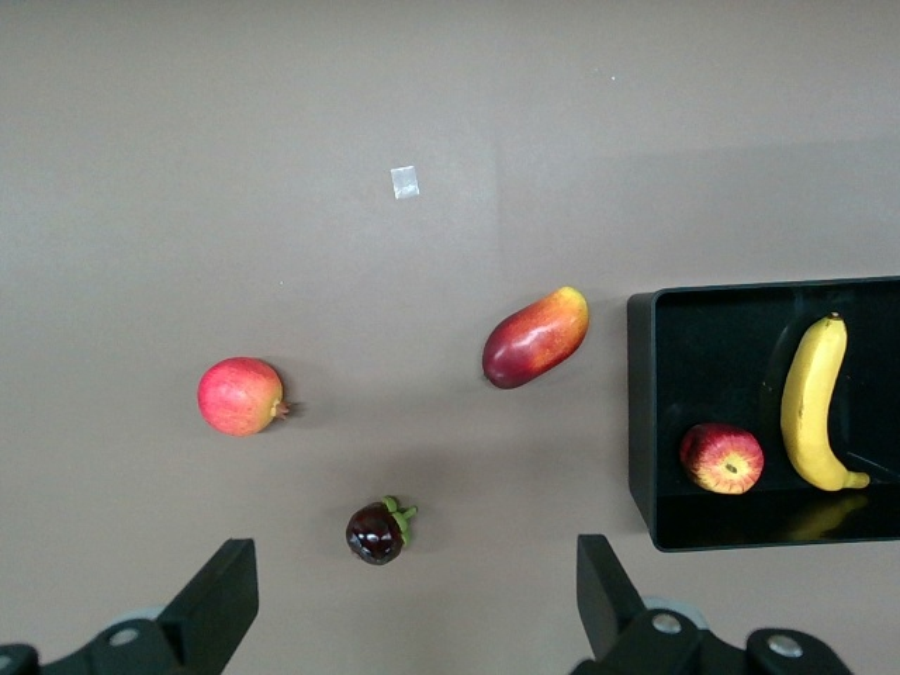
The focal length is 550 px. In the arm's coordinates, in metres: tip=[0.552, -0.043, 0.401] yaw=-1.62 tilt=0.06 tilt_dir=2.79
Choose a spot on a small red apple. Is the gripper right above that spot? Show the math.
Small red apple: at (720, 453)
Spot straight below the gripper: (451, 348)
Gap right in the image ≈ 0.257 m
Gap up in the image ≈ -0.097 m
Image right, in the arm's axes = (cos(yaw), sin(yaw)) = (cos(-1.62), sin(-1.62)) = (-0.049, -0.999)
Image up, in the arm's axes = (-sin(yaw), cos(yaw)) = (0.999, -0.049)
Move = gap right × image right + gap up × image up = 0.257 × (-0.049, -0.999) + (-0.097) × (0.999, -0.049) = (-0.109, -0.252) m
Target = tip + move = (0.552, -0.043) + (-0.109, -0.252) = (0.443, -0.295) m
Distance to move = √((-0.109)² + (-0.252)²) = 0.275 m
Lined up (within 0.02 m)? 0.275 ≥ 0.02, so no
